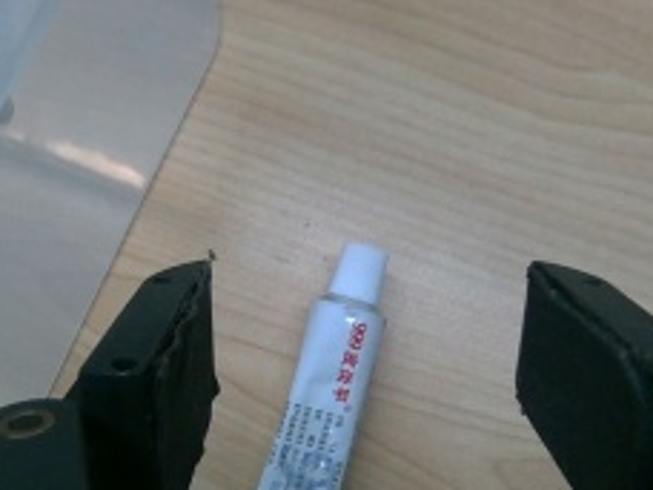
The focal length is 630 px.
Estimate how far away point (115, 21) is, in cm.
19.7
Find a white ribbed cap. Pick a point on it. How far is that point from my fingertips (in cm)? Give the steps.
Where the fingertips would meet: pixel (363, 302), depth ≈ 11.2 cm
White ribbed cap: pixel (362, 259), depth ≈ 18.2 cm
Ahead = object depth - fingertip depth = 18.2 - 11.2 = 7.0 cm
Right of the fingertips ≈ 0.5 cm
Down from the fingertips ≈ -0.8 cm
Distance = √(ahead² + right² + down²) = √(7.0² + 0.5² + (-0.8)²) = 7.1 cm
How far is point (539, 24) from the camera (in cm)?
20.9
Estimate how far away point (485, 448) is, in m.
0.181
